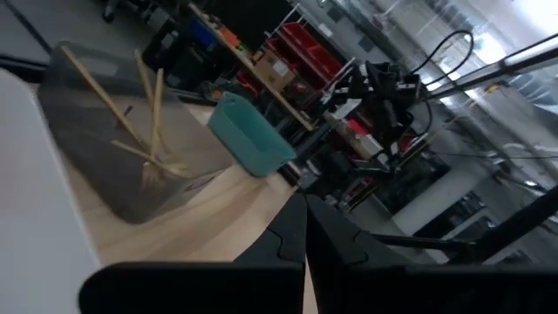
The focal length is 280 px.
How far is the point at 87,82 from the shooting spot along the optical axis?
30.1 cm

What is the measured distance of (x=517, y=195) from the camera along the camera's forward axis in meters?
3.953

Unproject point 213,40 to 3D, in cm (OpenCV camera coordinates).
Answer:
(-71.5, -125.6, 296.9)

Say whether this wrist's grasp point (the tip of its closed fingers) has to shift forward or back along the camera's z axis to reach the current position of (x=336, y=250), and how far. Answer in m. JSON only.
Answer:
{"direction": "back", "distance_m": 0.046}

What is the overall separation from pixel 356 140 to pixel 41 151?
2.511 metres

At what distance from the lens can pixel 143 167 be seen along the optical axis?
0.874 feet

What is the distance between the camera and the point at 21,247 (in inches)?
7.36

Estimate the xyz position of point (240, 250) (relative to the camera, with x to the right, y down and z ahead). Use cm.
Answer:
(-5.6, 12.5, 38.7)

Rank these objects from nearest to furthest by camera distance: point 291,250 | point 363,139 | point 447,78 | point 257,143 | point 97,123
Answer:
1. point 291,250
2. point 97,123
3. point 257,143
4. point 363,139
5. point 447,78

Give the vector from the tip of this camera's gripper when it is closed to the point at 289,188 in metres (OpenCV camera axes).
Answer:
(0.013, 0.057, 0.626)

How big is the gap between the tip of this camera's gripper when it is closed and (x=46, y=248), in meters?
0.173

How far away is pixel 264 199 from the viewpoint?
1.880ft

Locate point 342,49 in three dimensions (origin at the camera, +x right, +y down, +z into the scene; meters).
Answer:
(0.866, -1.556, 3.971)

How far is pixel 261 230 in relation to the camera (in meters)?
0.470

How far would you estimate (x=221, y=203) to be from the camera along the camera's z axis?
0.440 meters

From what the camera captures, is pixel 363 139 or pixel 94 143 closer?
pixel 94 143

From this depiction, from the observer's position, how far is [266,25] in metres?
3.913

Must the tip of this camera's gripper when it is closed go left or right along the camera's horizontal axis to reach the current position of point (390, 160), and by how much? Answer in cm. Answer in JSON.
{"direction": "right", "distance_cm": 31.3}

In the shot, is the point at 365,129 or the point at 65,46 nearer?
the point at 65,46

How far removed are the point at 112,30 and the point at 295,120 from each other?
6.801 feet

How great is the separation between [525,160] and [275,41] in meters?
3.674

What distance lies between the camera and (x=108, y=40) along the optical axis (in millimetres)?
2579

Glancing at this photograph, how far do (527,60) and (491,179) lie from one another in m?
2.437

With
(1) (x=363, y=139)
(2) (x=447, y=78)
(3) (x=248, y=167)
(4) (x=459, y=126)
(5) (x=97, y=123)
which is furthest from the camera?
(4) (x=459, y=126)

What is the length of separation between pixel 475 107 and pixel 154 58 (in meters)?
4.110

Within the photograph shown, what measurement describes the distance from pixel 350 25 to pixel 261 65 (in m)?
1.938

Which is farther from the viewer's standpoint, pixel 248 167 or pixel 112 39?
pixel 112 39
